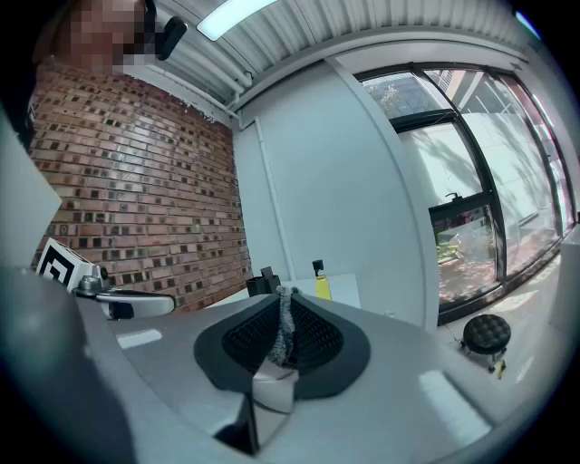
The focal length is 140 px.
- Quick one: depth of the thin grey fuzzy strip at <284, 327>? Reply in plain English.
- The range from the camera to the thin grey fuzzy strip at <284, 327> is 9.4 centimetres.
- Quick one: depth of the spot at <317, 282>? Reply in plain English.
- The camera sees the spot at <317, 282> at a depth of 39.1 centimetres.
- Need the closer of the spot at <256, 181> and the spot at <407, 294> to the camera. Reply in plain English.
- Between the spot at <256, 181> and the spot at <407, 294>, the one that comes first in depth is the spot at <407, 294>.
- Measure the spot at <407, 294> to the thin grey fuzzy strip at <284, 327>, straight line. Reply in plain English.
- Measured point to point, the spot at <407, 294> and the thin grey fuzzy strip at <284, 327> are 95.8 centimetres apart.
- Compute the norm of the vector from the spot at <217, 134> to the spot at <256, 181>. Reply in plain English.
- In the real scene, the spot at <217, 134> and the spot at <256, 181> are separated by 66.7 centimetres, point to point.
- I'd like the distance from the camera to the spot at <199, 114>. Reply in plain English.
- The camera sees the spot at <199, 114> at a depth of 92.6 centimetres.
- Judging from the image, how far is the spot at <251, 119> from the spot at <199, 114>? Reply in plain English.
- The spot at <251, 119> and the spot at <199, 114> sit about 52.1 centimetres from each other.
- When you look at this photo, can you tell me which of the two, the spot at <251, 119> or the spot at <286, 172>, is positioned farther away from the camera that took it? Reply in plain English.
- In terms of distance to the camera, between the spot at <251, 119> and the spot at <286, 172> the larger belongs to the spot at <251, 119>.
